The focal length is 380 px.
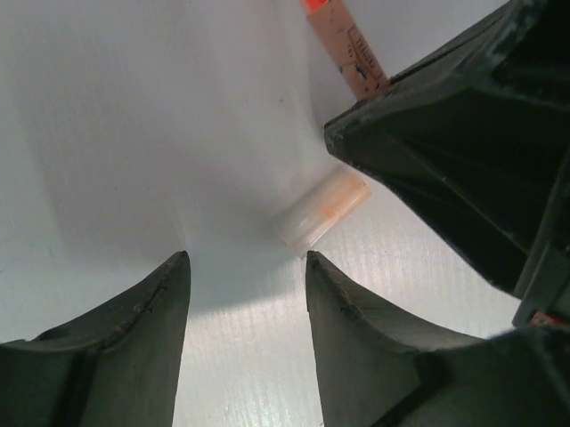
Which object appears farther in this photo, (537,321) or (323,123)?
(323,123)

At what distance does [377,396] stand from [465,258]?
0.205 ft

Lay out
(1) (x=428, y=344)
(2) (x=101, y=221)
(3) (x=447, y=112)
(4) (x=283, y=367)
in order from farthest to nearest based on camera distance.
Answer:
(4) (x=283, y=367) → (2) (x=101, y=221) → (3) (x=447, y=112) → (1) (x=428, y=344)

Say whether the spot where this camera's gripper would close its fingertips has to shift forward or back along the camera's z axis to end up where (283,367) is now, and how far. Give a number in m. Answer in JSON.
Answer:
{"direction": "forward", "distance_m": 0.023}

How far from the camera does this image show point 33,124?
0.416 feet

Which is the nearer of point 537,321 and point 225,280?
point 537,321

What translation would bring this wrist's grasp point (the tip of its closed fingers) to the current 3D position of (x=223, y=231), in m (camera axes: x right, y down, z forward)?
(-0.010, -0.011, 0.003)

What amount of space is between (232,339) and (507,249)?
10.9cm

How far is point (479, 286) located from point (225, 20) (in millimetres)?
162

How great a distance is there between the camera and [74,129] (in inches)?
5.13

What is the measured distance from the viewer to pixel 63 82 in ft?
0.415

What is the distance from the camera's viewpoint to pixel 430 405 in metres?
0.054

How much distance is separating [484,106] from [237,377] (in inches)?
5.60

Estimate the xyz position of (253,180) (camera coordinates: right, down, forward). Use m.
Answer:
(-0.013, -0.013, 0.150)

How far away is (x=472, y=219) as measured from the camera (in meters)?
0.110

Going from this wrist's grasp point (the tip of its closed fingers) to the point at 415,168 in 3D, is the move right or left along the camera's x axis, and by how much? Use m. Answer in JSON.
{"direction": "right", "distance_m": 0.053}

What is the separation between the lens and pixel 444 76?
0.082m

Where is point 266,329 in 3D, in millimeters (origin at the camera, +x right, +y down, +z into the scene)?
(-8, 50, 165)

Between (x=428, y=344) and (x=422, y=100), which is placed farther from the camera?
(x=422, y=100)

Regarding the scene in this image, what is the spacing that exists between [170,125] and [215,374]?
10.6 cm

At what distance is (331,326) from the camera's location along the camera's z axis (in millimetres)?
99

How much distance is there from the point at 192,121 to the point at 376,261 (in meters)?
0.098

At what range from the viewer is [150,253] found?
5.75 inches

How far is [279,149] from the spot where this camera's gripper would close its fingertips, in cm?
4.5

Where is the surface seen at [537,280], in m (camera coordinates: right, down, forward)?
(0.049, 0.013, 0.080)

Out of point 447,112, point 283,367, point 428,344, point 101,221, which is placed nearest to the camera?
point 428,344

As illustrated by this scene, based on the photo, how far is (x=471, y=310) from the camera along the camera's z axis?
0.189 metres
